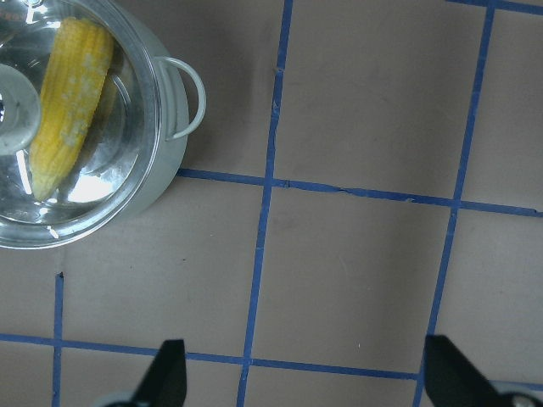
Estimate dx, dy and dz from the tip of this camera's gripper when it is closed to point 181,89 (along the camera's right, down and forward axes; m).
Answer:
(-0.104, -0.172, 0.234)

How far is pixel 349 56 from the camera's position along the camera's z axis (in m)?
0.465

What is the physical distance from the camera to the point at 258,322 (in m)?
0.514

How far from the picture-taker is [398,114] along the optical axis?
1.568 feet

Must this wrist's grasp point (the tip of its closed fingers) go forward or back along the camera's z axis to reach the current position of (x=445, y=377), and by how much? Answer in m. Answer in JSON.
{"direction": "back", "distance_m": 0.033}

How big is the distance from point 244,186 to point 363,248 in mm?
170

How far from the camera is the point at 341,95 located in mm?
472

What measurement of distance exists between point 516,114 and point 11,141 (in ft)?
1.754

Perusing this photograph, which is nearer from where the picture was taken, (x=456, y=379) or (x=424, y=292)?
(x=456, y=379)

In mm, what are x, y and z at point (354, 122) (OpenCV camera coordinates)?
(98, -98, 478)

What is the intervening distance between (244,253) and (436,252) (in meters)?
0.246

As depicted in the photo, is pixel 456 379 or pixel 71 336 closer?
pixel 456 379

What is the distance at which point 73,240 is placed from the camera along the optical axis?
35.2cm

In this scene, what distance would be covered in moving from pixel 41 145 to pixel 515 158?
538 millimetres

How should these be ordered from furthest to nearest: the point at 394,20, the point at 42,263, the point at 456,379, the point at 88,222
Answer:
the point at 42,263, the point at 394,20, the point at 88,222, the point at 456,379

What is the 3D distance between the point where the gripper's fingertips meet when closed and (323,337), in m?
0.383

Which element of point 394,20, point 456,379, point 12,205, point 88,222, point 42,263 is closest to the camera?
point 456,379

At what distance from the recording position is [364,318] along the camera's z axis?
51.8cm

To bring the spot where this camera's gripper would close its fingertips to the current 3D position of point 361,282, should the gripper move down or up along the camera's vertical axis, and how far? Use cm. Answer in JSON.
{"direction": "down", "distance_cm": 4.5}

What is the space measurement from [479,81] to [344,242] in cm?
25.3

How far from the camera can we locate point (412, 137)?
19.00 inches

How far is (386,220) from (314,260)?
10.4 cm

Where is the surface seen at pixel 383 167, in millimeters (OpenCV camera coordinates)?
(136, -45, 487)

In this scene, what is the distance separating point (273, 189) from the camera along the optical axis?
48.8cm

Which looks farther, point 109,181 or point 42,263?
point 42,263

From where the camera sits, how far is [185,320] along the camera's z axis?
0.512 meters

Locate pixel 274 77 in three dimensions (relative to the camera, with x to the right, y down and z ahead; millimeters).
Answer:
(1, -149, 467)
